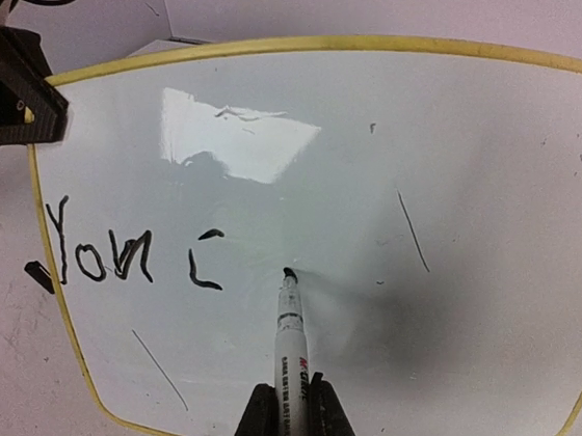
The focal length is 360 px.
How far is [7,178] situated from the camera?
0.412 meters

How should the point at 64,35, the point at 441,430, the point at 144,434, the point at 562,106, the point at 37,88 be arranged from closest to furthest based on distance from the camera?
the point at 562,106, the point at 37,88, the point at 441,430, the point at 144,434, the point at 64,35

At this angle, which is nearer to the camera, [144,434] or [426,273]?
[426,273]

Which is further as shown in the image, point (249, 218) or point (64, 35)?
point (64, 35)

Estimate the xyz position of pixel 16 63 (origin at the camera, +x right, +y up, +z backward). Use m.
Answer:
(-0.126, 0.071, -0.121)

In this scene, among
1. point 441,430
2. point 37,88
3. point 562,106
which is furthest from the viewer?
point 441,430

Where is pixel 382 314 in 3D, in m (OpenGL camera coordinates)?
(0.036, -0.037, -0.132)

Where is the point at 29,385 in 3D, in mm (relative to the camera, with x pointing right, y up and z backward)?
(-221, -142, -225)

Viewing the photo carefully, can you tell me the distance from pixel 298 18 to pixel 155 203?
1.680 feet

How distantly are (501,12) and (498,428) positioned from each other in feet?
1.431

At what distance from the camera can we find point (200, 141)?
12.4cm

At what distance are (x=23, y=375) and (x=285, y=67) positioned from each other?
0.318 metres

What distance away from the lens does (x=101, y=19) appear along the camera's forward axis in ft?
1.883

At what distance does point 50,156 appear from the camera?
13.5 cm

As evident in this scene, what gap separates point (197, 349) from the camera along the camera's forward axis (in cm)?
15.0

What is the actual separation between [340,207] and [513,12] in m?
0.405

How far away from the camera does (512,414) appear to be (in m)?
0.138

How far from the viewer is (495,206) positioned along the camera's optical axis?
0.376ft

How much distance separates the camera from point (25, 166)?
1.388ft

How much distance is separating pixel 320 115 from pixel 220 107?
3.5 centimetres

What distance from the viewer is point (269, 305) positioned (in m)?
0.138

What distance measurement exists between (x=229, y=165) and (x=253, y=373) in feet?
0.301

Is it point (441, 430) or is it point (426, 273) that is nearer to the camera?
point (426, 273)
